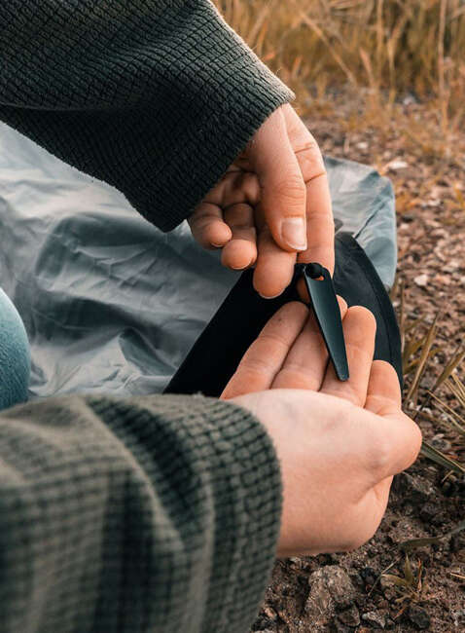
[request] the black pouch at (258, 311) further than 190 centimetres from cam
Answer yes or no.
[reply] No
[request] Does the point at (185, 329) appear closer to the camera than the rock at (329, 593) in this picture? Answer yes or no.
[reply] No
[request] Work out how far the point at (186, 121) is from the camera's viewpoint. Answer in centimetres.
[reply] 75.7
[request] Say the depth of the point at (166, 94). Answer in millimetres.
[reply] 752
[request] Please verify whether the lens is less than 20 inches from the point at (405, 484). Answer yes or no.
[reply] No
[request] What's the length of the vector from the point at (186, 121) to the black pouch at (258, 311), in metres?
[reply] 0.153
